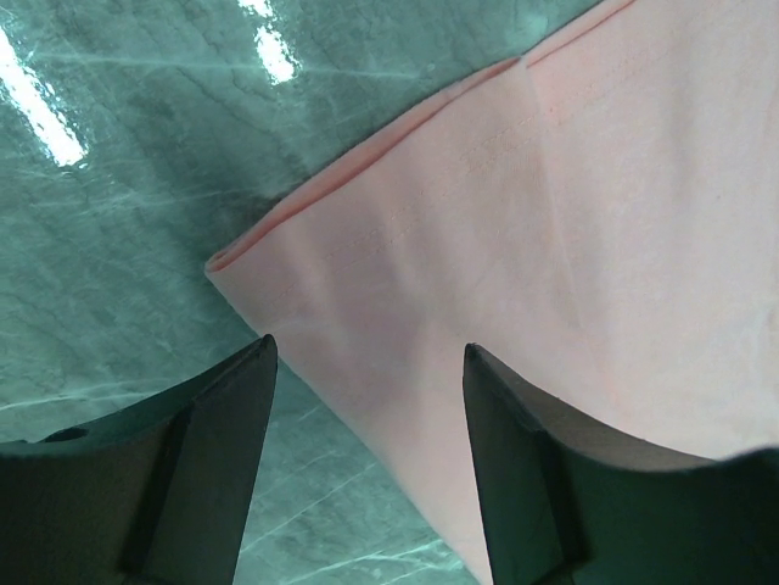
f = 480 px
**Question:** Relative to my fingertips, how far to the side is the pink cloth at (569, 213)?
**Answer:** 7.8cm right, roughly.

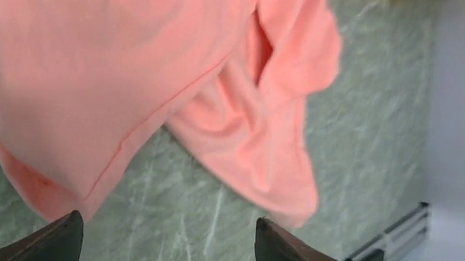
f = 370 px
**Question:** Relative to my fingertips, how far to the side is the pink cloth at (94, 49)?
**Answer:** 4.3cm left, roughly.

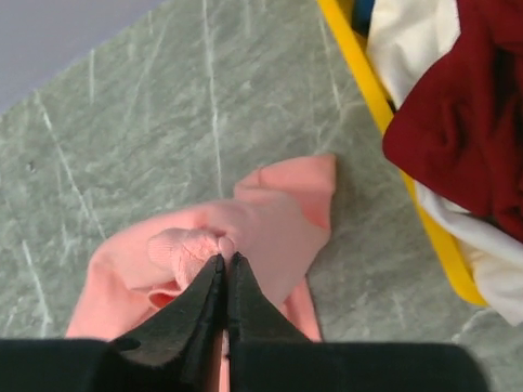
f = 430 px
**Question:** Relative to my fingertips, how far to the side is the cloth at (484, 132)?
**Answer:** 13.7cm right, roughly.

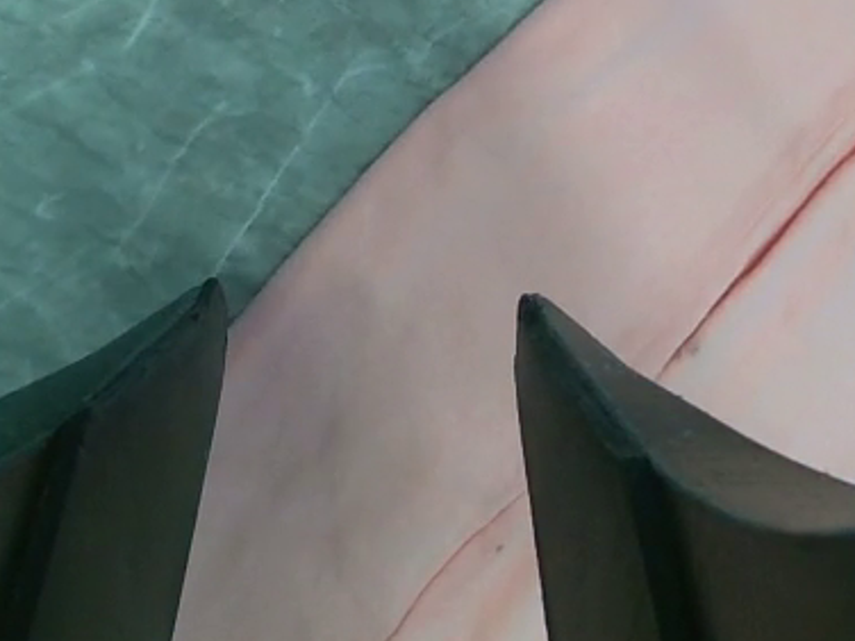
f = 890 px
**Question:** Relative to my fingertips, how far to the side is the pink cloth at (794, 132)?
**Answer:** 13.2cm right, roughly.

